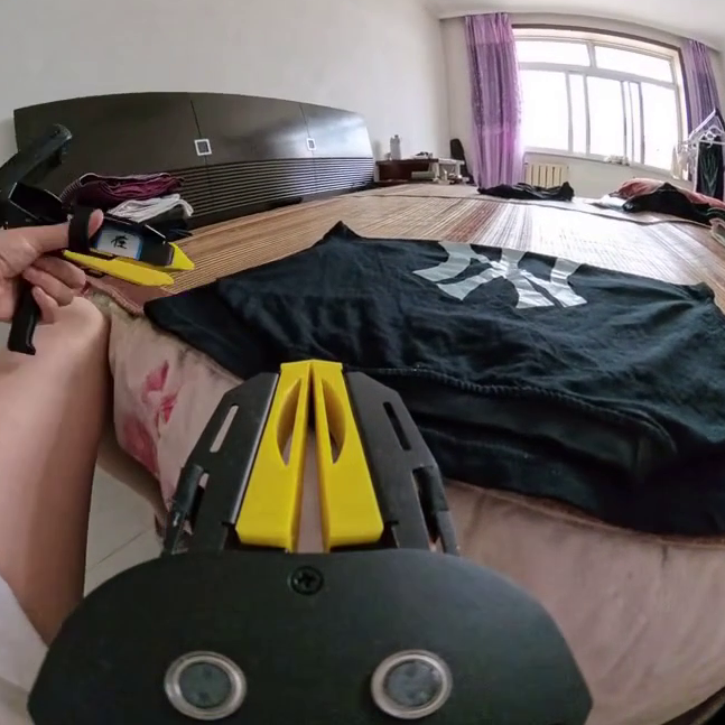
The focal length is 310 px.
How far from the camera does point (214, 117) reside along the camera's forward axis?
120.1 cm

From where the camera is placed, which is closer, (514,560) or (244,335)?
(514,560)

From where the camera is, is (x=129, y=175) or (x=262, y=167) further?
(x=262, y=167)

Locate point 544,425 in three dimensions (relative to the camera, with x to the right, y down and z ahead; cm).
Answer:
(11.1, 3.9, 17.7)

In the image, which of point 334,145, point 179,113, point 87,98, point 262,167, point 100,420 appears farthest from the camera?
point 334,145

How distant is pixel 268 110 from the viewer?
1.477 metres

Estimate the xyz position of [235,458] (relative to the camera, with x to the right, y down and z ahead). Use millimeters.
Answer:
(-31, 25, 74)

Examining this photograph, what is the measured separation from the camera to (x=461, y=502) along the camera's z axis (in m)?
0.166

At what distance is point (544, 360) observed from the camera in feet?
0.740

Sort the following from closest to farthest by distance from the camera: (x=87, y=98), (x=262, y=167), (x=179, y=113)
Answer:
1. (x=87, y=98)
2. (x=179, y=113)
3. (x=262, y=167)

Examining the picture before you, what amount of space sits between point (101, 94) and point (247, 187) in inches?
36.81

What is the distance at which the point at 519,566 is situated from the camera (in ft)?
0.450

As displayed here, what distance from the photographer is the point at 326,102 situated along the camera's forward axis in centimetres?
191.4

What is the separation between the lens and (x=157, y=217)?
2.366 feet

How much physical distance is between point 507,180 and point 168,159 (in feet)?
15.116

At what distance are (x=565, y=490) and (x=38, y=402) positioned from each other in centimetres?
46.1

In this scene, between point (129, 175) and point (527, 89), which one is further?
point (527, 89)

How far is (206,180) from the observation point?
1.283 m

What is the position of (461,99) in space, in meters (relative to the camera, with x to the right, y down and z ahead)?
(1.718, -3.928, 3.723)

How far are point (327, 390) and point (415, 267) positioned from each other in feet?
1.194

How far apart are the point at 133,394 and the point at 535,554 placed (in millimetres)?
407

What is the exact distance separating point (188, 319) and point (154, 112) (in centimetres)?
145.1

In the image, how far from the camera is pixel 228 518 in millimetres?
60
